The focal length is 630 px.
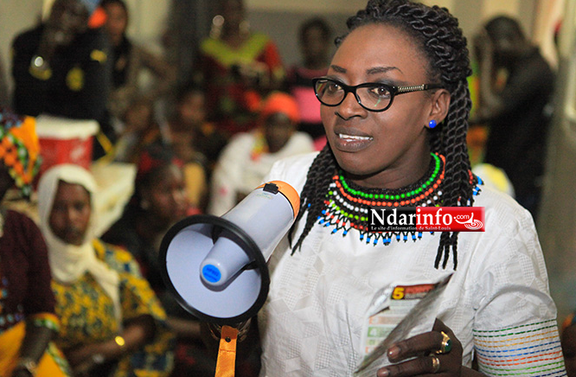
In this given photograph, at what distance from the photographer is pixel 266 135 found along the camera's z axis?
407 cm

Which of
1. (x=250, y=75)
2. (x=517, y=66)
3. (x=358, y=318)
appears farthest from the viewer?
(x=250, y=75)

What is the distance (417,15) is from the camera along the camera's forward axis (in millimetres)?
1301

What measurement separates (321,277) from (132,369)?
1.58 meters

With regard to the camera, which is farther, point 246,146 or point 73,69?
point 246,146

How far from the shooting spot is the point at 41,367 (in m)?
2.17

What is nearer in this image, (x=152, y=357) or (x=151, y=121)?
(x=152, y=357)

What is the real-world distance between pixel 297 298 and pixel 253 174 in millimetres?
2554

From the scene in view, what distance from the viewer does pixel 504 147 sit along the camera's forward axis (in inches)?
148

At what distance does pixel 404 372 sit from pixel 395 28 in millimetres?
695

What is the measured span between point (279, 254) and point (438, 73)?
1.75 ft

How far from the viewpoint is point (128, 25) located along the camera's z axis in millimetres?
3507

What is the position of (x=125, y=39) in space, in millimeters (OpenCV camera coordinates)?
(-895, -823, 3477)

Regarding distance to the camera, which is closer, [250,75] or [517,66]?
[517,66]

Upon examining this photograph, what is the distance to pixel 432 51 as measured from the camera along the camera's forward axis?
1310mm

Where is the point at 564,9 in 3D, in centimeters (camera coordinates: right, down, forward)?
(145, -94, 330)

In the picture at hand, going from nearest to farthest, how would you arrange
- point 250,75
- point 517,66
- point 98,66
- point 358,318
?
point 358,318 → point 98,66 → point 517,66 → point 250,75

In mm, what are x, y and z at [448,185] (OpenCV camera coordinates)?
(346, -7, 1356)

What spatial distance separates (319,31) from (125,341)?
2955mm

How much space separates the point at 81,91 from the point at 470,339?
2186 millimetres

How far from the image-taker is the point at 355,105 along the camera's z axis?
1273 millimetres

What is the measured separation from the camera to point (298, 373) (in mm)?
1393

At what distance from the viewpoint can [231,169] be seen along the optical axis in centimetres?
393
